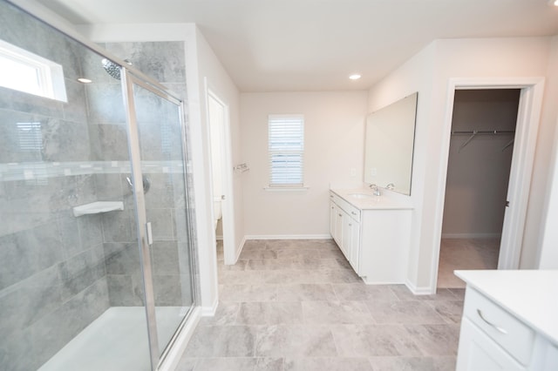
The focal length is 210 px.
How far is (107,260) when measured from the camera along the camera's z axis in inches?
77.2

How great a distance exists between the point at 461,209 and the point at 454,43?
2932 mm

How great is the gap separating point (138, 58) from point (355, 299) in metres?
3.05

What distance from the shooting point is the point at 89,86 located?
1788 mm

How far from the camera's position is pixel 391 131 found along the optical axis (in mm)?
2771

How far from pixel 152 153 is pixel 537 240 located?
373cm

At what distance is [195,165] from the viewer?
1.88m

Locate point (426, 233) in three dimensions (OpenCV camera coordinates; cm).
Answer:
(156, 51, 224)

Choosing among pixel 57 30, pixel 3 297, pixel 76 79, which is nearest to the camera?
pixel 57 30

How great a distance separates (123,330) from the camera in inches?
71.4

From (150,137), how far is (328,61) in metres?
2.05

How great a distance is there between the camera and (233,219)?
9.78ft

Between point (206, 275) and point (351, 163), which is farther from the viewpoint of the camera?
point (351, 163)

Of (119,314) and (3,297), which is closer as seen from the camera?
(3,297)

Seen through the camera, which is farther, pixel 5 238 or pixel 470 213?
pixel 470 213

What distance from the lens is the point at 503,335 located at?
2.90ft

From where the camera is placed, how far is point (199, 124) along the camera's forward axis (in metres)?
1.83

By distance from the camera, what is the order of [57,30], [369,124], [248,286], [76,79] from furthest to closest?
1. [369,124]
2. [248,286]
3. [76,79]
4. [57,30]

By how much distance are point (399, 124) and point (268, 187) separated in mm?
2182

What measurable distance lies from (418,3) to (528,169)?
1.91 meters

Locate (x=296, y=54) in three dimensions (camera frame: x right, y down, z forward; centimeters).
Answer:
(19, -141, 228)

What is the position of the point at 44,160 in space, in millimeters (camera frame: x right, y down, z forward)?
(-1690, -179, 1534)

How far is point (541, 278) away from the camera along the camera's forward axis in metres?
1.06
